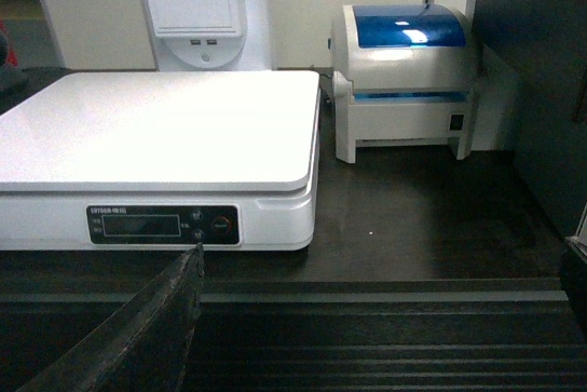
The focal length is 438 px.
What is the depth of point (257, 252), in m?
0.40
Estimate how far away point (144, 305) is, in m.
0.08
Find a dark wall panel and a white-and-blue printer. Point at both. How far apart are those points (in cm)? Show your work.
Dark wall panel: pixel (565, 24), depth ~ 29.6 cm
White-and-blue printer: pixel (403, 77), depth ~ 49.3 cm
Difference across the image ~ 8.0 cm
Depth difference = 49.3 - 29.6 = 19.7 cm
Straight-line distance = sqrt(difference across the image**2 + depth difference**2) = sqrt(8.0**2 + 19.7**2) = 21.3 cm
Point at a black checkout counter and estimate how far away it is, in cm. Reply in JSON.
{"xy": [415, 218], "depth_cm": 45.2}
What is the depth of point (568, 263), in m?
0.10
